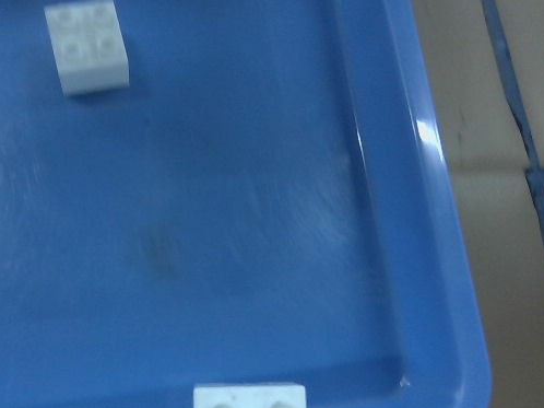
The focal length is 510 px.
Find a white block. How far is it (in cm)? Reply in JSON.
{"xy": [83, 27], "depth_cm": 23.3}
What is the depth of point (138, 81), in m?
0.25
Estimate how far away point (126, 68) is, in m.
0.24
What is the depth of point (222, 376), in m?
0.23
